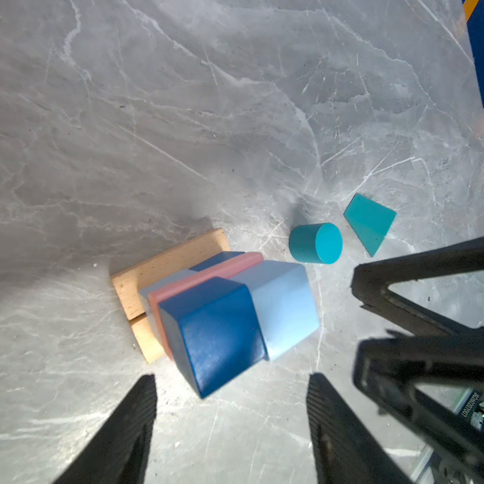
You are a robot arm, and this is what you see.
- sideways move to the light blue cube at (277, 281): right by 19 mm
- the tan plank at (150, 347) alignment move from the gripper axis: left by 47 mm / down by 41 mm
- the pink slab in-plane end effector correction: right by 4 mm / up by 11 mm
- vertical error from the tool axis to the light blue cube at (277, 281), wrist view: up by 20 mm
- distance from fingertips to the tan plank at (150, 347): 84 mm
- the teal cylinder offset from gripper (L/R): right by 64 mm
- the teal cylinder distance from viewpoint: 208 mm
